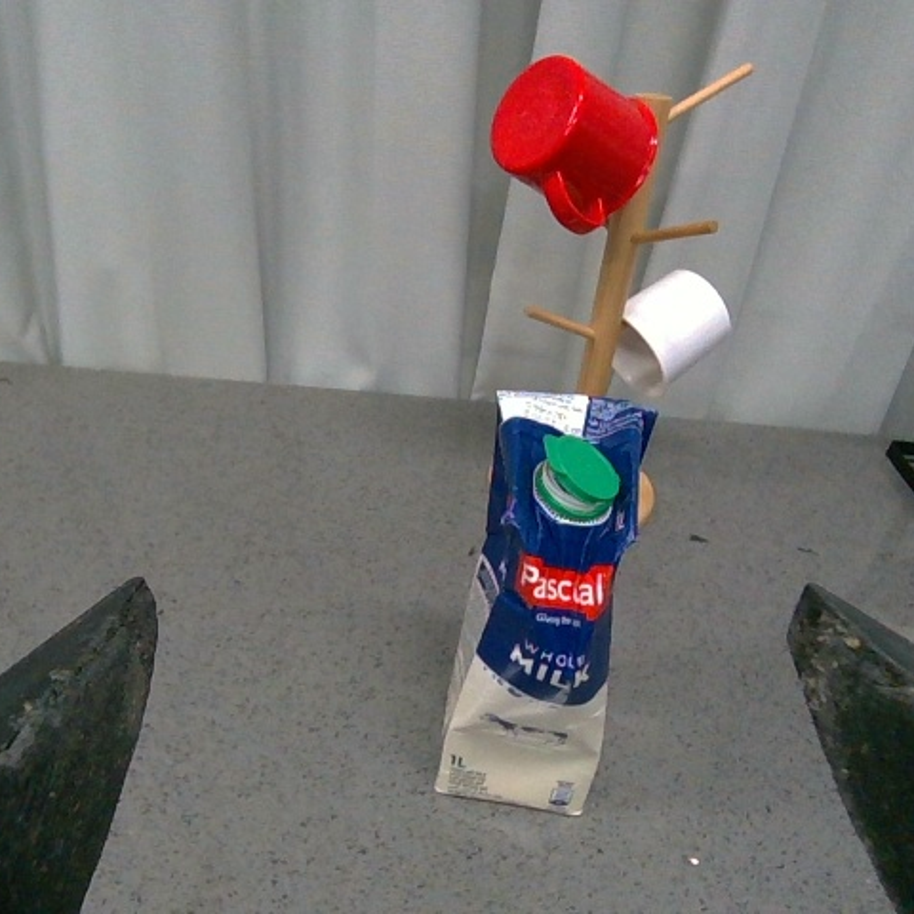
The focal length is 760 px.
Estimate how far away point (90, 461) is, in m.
0.606
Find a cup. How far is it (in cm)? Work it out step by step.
Location: (570, 138)
Endpoints: (514, 80), (633, 191)
Span in pixels = √((633 − 514)² + (191 − 80)²) = 163 px
Physical span ≈ 9.0 cm
Distance = focal length × physical span ÷ span in pixels = 760 × 9.0 ÷ 163 = 42.0 cm
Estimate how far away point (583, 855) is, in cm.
35.9
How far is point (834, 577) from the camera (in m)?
0.540
